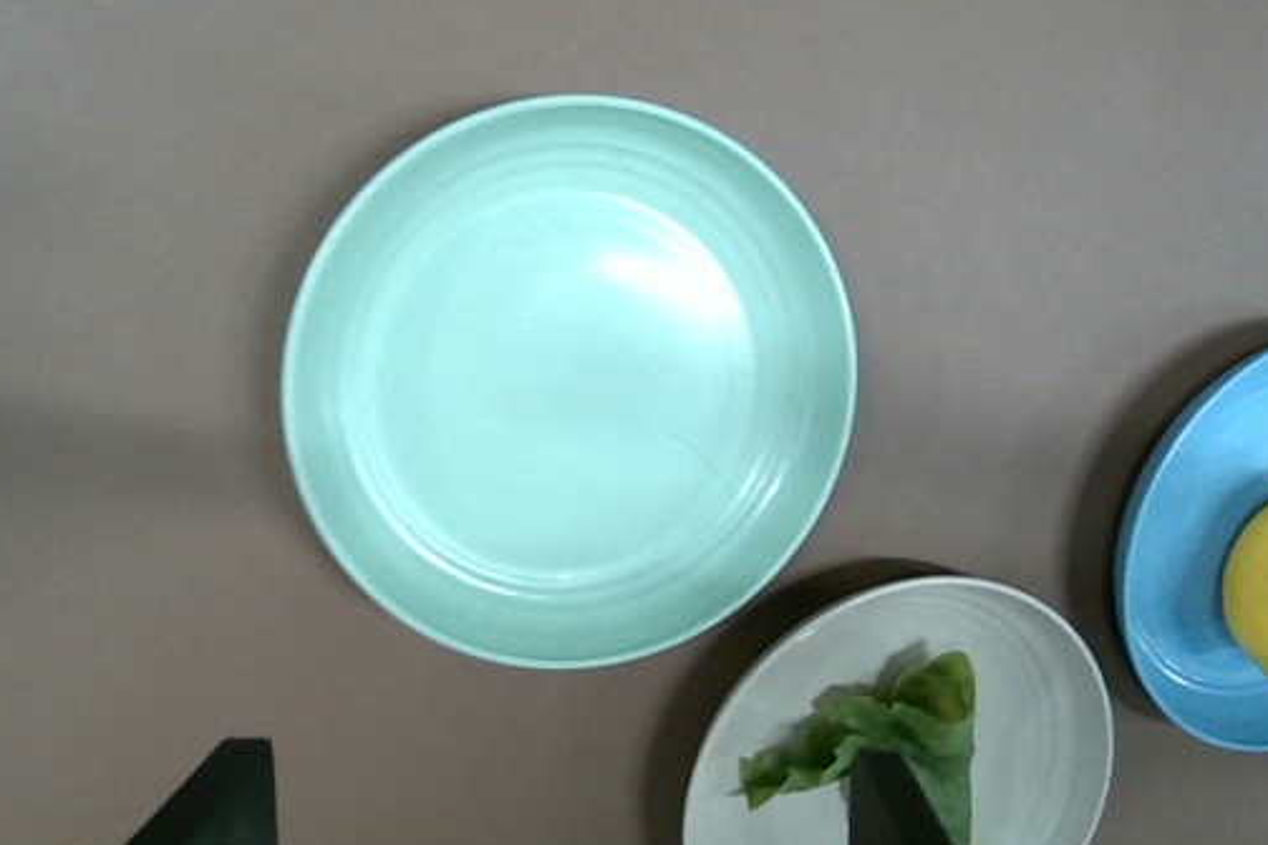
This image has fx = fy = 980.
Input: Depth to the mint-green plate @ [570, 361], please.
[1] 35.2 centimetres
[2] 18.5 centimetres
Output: [1]
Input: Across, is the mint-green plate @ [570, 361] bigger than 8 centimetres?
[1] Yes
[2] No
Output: [1]
